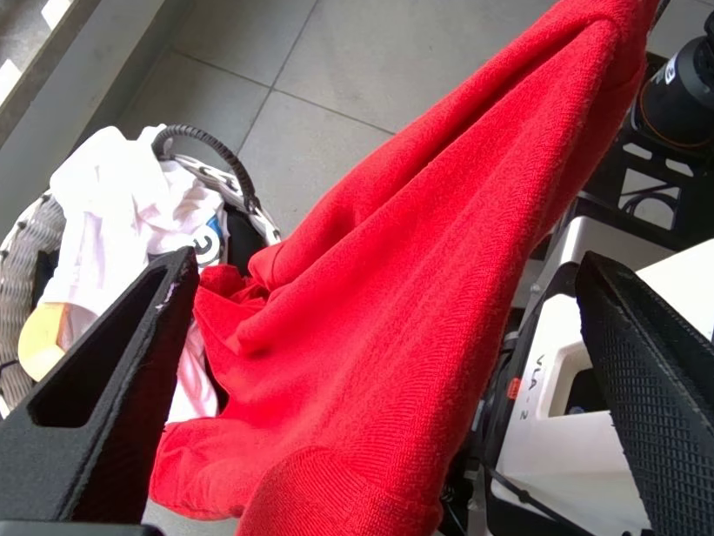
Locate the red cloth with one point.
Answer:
(443,185)

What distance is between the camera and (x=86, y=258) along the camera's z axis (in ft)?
2.147

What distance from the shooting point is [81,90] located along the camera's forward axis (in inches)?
37.50

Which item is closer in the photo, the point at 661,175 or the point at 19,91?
the point at 661,175

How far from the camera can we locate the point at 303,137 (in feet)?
3.687

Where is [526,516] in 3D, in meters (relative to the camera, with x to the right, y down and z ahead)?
(0.147, 0.216, 0.486)

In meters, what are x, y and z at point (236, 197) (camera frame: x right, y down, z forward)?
(-0.150, -0.088, 0.701)

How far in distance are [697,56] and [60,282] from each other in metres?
0.697

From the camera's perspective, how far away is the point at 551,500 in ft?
1.543

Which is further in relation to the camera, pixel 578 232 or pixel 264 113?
pixel 264 113

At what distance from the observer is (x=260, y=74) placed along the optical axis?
3.804 feet

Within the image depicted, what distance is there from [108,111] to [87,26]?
0.586 feet

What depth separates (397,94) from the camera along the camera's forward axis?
46.34 inches

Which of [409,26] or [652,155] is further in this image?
[409,26]

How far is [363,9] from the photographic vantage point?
1.238 meters

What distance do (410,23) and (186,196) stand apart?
30.87 inches

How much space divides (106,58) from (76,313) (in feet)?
1.814

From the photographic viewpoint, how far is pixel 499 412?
1.789 ft
